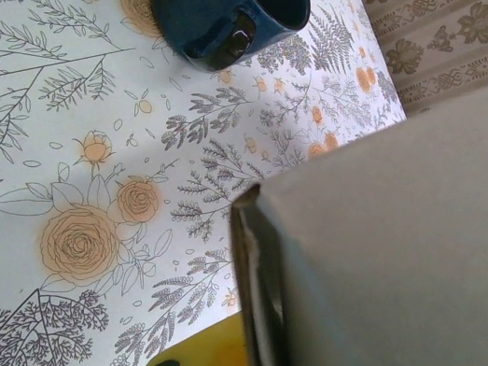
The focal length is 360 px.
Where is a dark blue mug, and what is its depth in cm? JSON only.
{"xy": [220, 10], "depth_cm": 23.3}
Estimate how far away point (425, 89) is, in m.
0.697
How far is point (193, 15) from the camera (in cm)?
24.5
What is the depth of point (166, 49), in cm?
26.8
